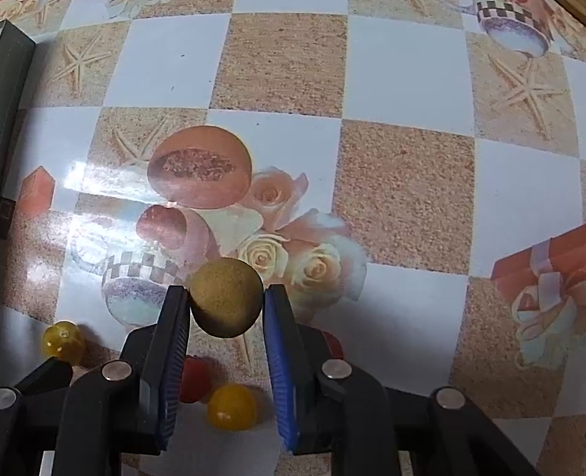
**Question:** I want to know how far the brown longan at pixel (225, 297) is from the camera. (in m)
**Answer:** 0.114m

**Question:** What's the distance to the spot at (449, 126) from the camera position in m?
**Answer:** 0.167m

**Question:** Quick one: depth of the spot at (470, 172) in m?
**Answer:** 0.164m

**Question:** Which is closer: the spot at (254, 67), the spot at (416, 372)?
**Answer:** The spot at (416, 372)

